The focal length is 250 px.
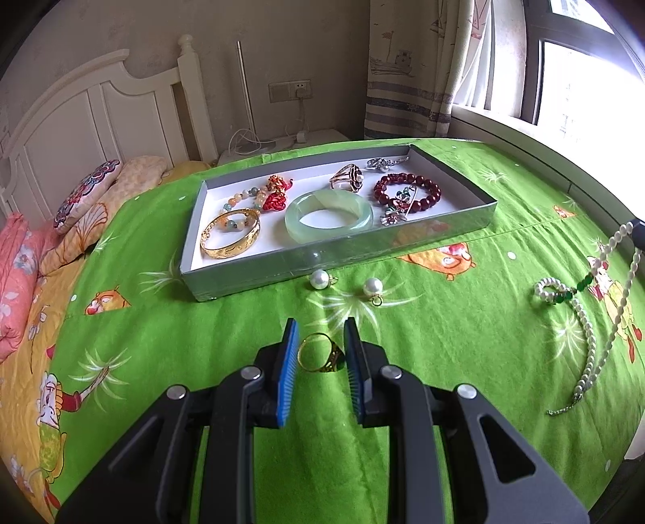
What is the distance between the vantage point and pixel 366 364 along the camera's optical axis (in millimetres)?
86

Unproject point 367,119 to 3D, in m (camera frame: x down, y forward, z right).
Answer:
(-0.517, 0.761, 0.165)

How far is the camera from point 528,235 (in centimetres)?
20.4

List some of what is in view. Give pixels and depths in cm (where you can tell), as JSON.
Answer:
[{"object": "gold bangle", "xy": [230, 238]}, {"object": "pale green bangle", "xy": [329, 216]}, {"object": "bedsheet", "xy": [226, 331], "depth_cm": 15.7}, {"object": "grey tray", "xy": [323, 262], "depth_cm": 18.2}, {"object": "dark red bead bracelet", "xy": [435, 193]}]

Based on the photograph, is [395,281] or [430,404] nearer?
[430,404]

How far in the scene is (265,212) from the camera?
25.3cm

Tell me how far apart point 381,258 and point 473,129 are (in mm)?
578

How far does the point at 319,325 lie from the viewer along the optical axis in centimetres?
15.8

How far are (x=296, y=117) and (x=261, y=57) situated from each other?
32.0 cm

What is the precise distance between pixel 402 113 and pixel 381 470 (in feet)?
2.906

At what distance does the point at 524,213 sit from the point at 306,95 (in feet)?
3.170

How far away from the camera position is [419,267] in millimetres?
188

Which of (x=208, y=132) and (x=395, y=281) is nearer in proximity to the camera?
(x=395, y=281)

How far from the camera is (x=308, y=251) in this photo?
170 mm

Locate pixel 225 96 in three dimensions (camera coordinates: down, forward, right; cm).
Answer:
(-68.2, 77.8, -38.7)

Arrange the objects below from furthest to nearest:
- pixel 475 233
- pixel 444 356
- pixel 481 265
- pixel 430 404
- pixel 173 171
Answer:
pixel 173 171 → pixel 475 233 → pixel 481 265 → pixel 444 356 → pixel 430 404

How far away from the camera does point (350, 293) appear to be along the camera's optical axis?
0.175m

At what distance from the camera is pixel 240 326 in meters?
0.160
